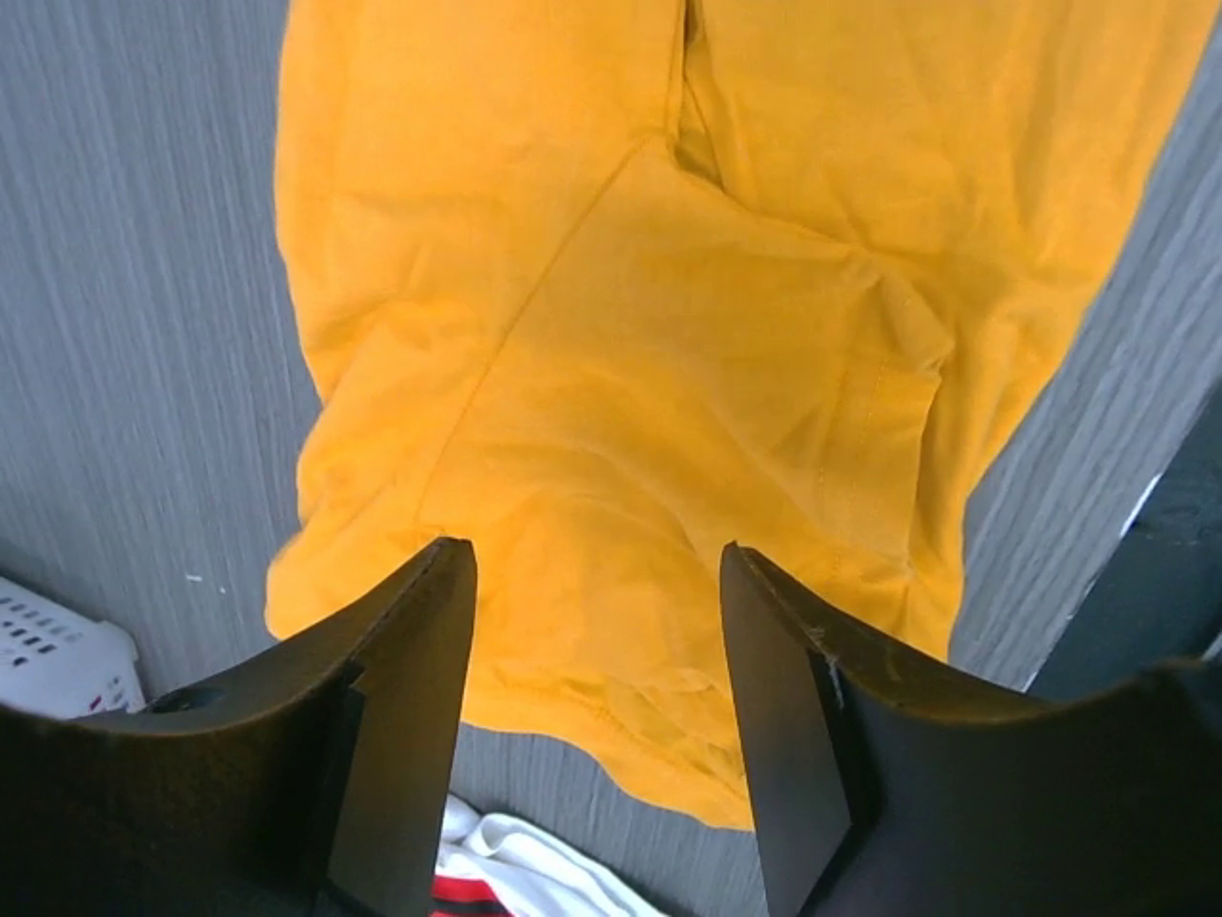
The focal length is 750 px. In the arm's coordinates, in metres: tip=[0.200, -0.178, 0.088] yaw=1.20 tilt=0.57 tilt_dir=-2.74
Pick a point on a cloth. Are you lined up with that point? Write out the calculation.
Cloth: at (663, 281)
Where the gripper would land: (690, 435)
Error right in the image ≈ -0.007 m
Error up in the image ≈ 0.041 m
Image right, in the arm's axes = (cos(yaw), sin(yaw)) = (cos(1.20), sin(1.20)) = (0.362, 0.932)
Image up, in the arm's axes = (-sin(yaw), cos(yaw)) = (-0.932, 0.362)
Move = error right · image right + error up · image up = -0.007 · (0.362, 0.932) + 0.041 · (-0.932, 0.362) = (-0.041, 0.008) m
Target = tip + move = (0.200, -0.178) + (-0.041, 0.008) = (0.159, -0.170) m
Length of the move = √((-0.041)² + 0.008²) = 0.042 m
Lined up (within 0.02 m)? 0.042 ≥ 0.02, so no
